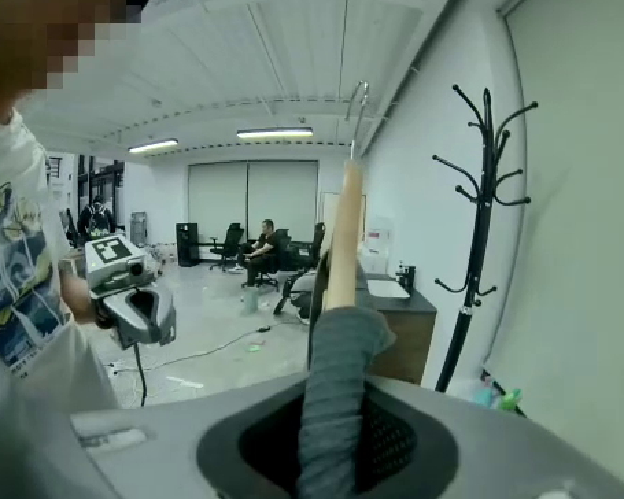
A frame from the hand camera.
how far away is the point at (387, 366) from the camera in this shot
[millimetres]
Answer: ~1163mm
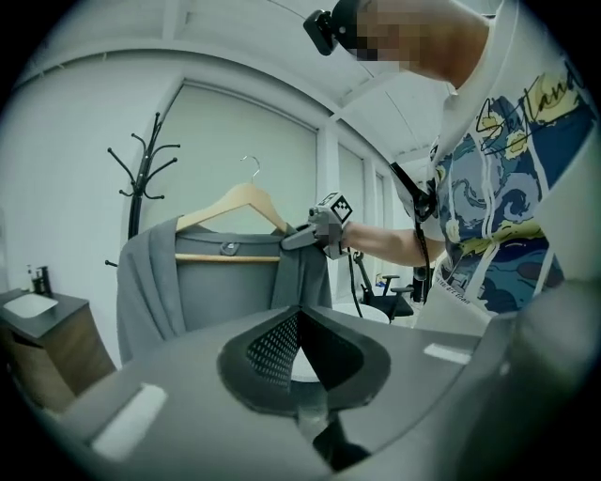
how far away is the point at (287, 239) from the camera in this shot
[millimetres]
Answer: ~292mm
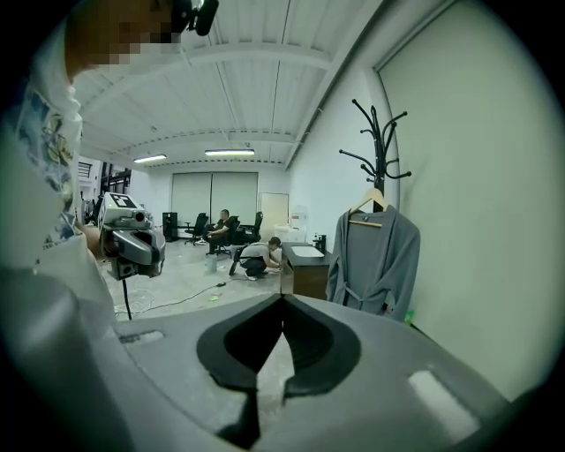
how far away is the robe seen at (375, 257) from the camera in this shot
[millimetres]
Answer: ~437mm
